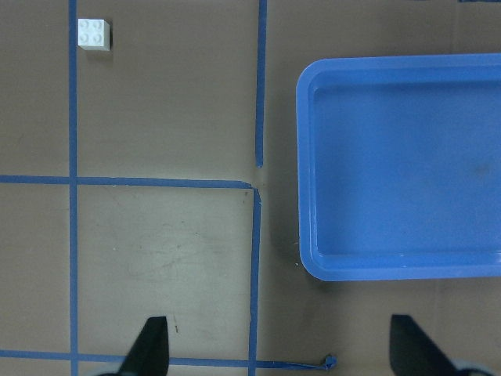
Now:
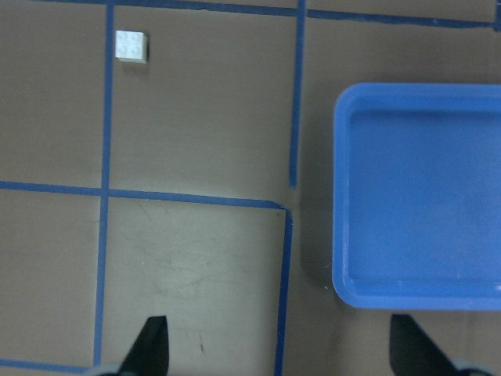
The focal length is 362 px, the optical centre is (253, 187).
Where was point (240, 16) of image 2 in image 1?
out of view
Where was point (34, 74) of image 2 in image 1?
out of view
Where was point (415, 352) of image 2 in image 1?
on the gripper
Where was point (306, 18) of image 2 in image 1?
out of view
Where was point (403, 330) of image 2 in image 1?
on the gripper
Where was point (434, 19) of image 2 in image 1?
out of view
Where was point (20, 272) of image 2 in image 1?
out of view
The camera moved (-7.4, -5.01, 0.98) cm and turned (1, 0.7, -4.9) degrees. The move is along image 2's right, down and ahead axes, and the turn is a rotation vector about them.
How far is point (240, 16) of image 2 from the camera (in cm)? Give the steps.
In image 1: out of view, so can't triangulate
Depth by eye ≈ 44.4 cm
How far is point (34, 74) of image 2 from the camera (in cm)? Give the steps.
In image 1: out of view, so can't triangulate
Depth by eye ≈ 45.2 cm
